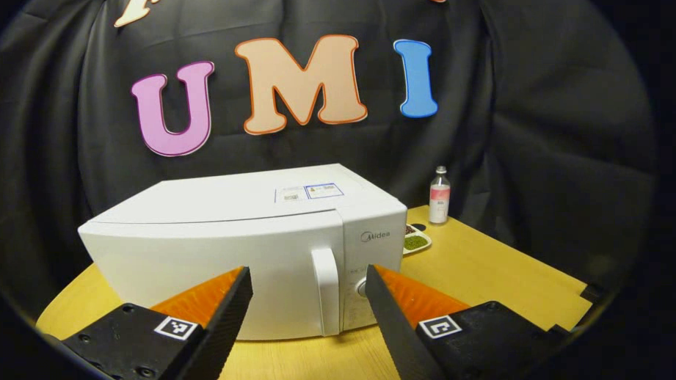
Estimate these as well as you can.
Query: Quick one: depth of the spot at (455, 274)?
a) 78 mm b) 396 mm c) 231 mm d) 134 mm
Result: b
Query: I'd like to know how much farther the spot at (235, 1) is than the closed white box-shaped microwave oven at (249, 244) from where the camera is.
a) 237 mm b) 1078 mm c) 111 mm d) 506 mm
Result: a
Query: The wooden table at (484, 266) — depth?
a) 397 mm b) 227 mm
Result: a
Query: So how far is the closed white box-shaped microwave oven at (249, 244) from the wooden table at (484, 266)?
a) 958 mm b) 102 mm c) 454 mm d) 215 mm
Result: c
